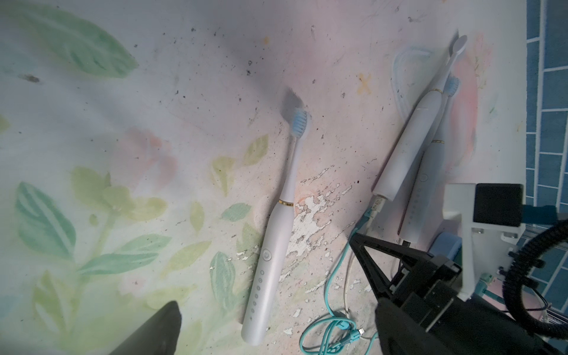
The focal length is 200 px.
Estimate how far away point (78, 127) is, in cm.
11.8
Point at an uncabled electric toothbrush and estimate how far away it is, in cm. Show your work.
Position in the image: (281, 221)
Opposite edges: (267, 224), (291, 231)
Span in pixels = √((291 - 267)² + (231 - 224)²) = 25 px
Physical span ≈ 2.3 cm
Depth = focal length × physical span / span in pixels = 200 × 2.3 / 25 = 18.4 cm
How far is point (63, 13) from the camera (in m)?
0.11
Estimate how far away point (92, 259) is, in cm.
13.7
